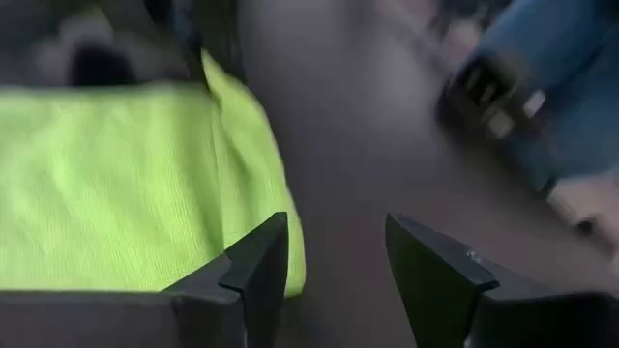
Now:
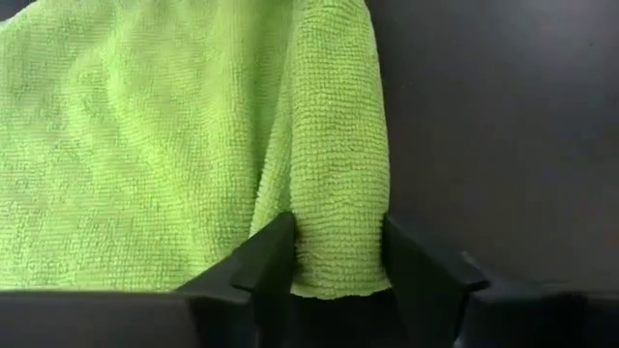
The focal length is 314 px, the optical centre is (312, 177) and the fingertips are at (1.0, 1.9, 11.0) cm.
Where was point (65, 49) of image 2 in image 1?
[5, 144]
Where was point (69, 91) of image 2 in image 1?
[13, 175]
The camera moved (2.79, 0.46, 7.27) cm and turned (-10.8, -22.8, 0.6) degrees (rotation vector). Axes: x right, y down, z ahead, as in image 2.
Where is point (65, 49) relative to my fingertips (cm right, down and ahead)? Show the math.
Match in image 1: (5, 144)
Lens distortion: small
Corrected for the turn = (5, 144) rotated by (10.8, 22.8, -0.6) degrees = (182, 99)
Shift in x = 182 - 65 = 117 px
Pixels from centre = 182 - 312 = -130 px
Depth = (focal length * move right - pixels from centre * move ahead) / shift = (314 * 2.79 - (-130) * 7.27) / 117 = (876.06 - (-945.1)) / 117 = 1821.16 / 117 = 15.6 cm
Right of the camera = (x - centre x) * depth / focal length = (65 - 312) * 15.6 / 314 = -12.3 cm
Down from the camera = (y - centre y) * depth / focal length = (49 - 177) * 15.6 / 314 = -6.4 cm
Offset = (right, down, depth) - fingertips = (-12.3, -6.4, 15.6) - (1.0, 1.9, 11.0) = (-13.3, -8.3, 4.6) cm
Would closing now pinch that exact spot? no
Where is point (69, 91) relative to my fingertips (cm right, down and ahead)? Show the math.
Match in image 1: (13, 175)
Lens distortion: small
Corrected for the turn = (13, 175) rotated by (10.8, 22.8, -0.6) degrees = (190, 124)
Shift in x = 190 - 69 = 121 px
Pixels from centre = 190 - 312 = -122 px
Depth = (focal length * move right - pixels from centre * move ahead) / shift = (314 * 2.79 - (-122) * 7.27) / 121 = (876.06 - (-886.94)) / 121 = 1763 / 121 = 14.6 cm
Right of the camera ≈ -11.5 cm
Down from the camera ≈ -4.0 cm
Offset = (right, down, depth) - fingertips = (-11.5, -4.0, 14.6) - (1.0, 1.9, 11.0) = (-12.5, -5.9, 3.6) cm
Would closing now pinch that exact spot? no
